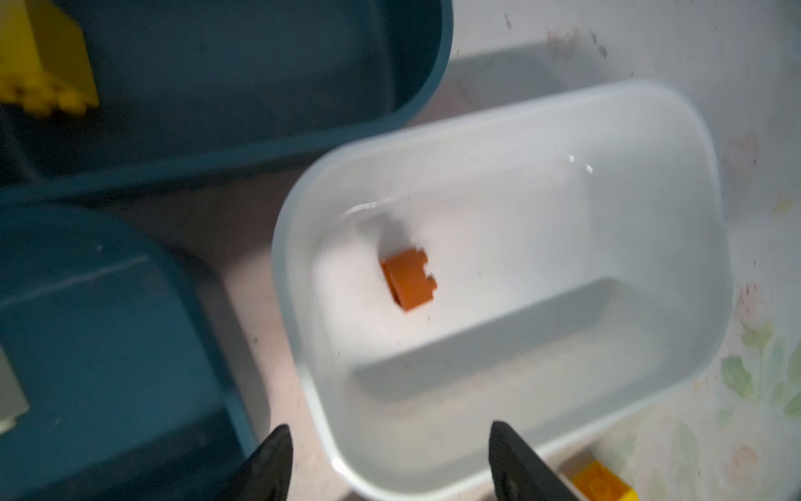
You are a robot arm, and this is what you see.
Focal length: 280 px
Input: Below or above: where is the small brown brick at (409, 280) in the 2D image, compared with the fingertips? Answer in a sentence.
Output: In the 2D image, the small brown brick at (409, 280) is above the fingertips.
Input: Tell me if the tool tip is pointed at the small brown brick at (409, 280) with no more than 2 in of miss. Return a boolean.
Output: True
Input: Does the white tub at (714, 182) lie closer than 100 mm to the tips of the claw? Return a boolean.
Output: False
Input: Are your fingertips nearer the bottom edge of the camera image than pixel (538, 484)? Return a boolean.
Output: False.
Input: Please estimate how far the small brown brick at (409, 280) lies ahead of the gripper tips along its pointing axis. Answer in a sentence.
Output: The fingertips would draw even with the small brown brick at (409, 280) after a forward move of 7.9 cm.
